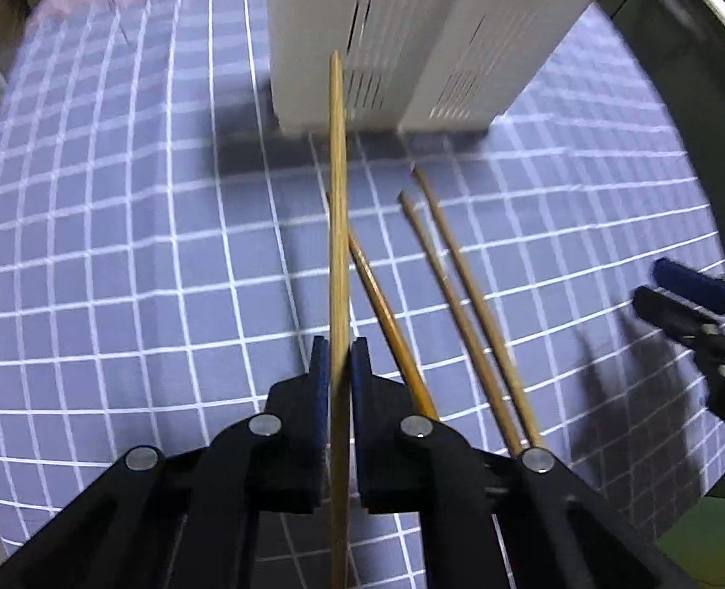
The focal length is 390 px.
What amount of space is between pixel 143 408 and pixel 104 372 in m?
0.027

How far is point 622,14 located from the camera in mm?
504

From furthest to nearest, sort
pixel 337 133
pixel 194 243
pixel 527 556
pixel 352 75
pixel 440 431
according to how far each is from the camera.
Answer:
pixel 194 243 > pixel 352 75 > pixel 337 133 > pixel 440 431 > pixel 527 556

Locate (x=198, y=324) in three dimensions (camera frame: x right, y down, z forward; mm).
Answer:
(-76, 15, 172)

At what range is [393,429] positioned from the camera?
0.081 meters

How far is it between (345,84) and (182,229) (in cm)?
10.6

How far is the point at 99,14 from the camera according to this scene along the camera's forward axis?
196 mm

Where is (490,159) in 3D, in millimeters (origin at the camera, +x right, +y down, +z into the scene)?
(79, -80, 220)

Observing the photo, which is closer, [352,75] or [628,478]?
[352,75]

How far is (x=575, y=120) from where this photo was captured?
0.245 m

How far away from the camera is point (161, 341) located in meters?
0.167

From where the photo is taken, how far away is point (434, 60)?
0.151 meters

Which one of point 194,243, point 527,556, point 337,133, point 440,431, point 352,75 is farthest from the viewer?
point 194,243

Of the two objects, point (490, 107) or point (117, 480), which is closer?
point (117, 480)

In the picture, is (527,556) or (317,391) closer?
(527,556)

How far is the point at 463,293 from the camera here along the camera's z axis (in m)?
0.198

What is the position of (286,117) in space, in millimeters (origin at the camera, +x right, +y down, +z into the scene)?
(-38, -89, 183)

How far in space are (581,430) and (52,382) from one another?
0.291 metres

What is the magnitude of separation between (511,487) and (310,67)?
16.4 cm

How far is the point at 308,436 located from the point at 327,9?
137 millimetres

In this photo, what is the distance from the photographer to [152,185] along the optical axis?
0.592ft

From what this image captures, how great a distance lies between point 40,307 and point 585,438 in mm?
313

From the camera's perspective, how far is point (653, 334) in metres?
0.220
